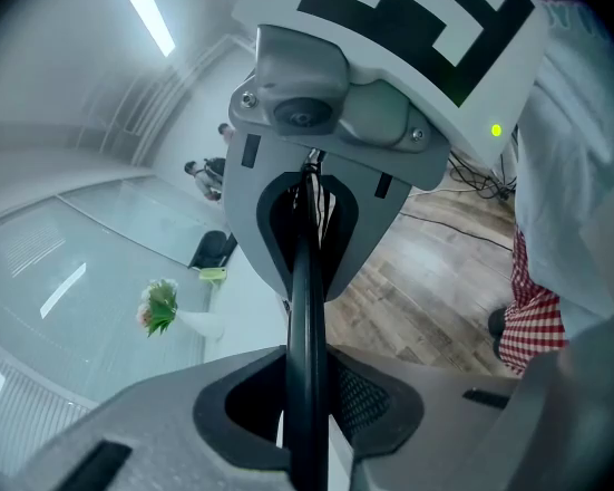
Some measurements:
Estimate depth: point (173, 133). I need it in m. 2.390 m
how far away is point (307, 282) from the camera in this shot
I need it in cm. 8.9 cm
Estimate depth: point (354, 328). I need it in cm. 105.9 cm
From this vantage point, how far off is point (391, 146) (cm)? 7.6 cm
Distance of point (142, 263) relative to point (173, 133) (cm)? 313.4 cm
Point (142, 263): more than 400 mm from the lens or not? yes
